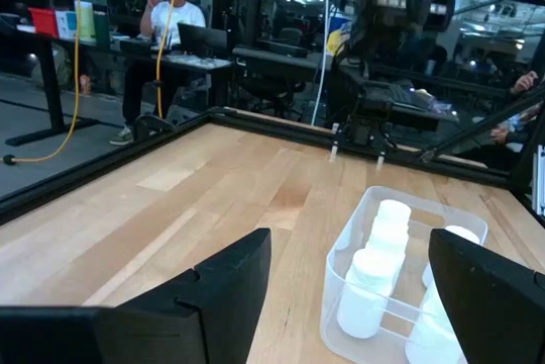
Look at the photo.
How much space is there between your fingertips and the basket at (330, 293)? Roughly is fine. -> 16 centimeters.
